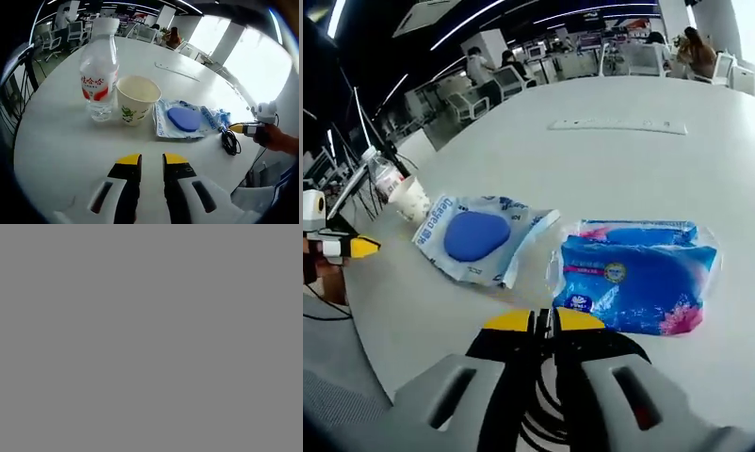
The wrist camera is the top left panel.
point (x=108, y=109) camera range ... 156 millimetres.
distance from camera to point (x=231, y=154) ... 229 millimetres.
line length point (x=194, y=115) to point (x=164, y=65) ... 335 millimetres.
how much farther point (x=194, y=115) is than point (x=179, y=129) ... 47 millimetres.
depth to point (x=217, y=151) ... 225 millimetres.
point (x=216, y=164) ↔ point (x=179, y=129) distance ... 151 millimetres.
distance from point (x=108, y=109) to point (x=231, y=154) ... 385 millimetres.
